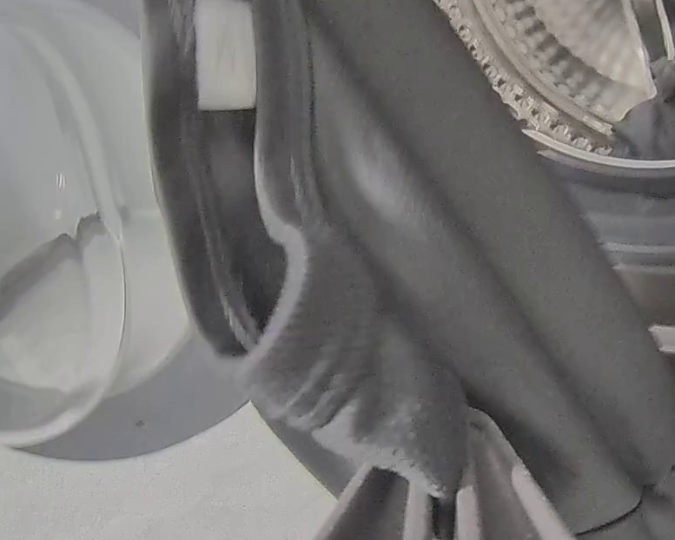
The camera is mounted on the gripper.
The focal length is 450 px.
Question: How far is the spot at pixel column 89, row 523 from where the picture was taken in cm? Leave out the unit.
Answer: 71.8

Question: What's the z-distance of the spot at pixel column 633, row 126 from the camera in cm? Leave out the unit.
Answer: 30.6

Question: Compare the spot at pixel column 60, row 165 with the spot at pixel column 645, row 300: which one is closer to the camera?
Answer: spot at pixel column 645, row 300

